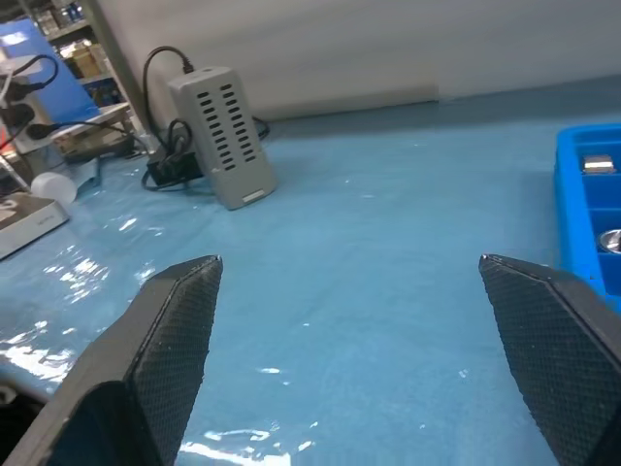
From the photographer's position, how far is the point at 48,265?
52.9cm

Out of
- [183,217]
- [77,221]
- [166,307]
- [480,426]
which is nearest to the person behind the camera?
[166,307]

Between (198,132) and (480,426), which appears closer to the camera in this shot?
(480,426)

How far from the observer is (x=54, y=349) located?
0.360 meters

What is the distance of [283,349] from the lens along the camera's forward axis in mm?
284

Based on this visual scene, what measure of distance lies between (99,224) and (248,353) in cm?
45.2

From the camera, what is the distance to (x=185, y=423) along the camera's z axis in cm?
7.8

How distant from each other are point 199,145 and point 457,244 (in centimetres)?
34.3

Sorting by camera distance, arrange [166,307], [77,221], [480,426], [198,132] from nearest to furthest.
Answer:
[166,307] → [480,426] → [198,132] → [77,221]

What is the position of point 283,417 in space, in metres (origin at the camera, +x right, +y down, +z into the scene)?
(-0.019, 0.114, 0.235)

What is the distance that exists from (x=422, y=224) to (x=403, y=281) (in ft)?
0.287

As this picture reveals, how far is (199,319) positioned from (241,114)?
0.438 meters

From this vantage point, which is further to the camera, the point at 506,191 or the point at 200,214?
the point at 200,214

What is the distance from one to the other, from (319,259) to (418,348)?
146 millimetres

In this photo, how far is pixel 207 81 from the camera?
0.445 m

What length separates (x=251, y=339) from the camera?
30.3cm

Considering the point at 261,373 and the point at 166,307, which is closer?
the point at 166,307

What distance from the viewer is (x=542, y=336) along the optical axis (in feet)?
0.255

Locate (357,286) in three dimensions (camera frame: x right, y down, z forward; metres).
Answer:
(0.038, 0.044, 0.326)

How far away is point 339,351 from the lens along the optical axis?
27.1 cm

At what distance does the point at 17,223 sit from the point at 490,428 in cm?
70.7

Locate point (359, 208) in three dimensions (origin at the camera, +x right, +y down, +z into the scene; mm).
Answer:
(53, -32, 444)

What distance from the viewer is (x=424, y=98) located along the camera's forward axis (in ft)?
2.288
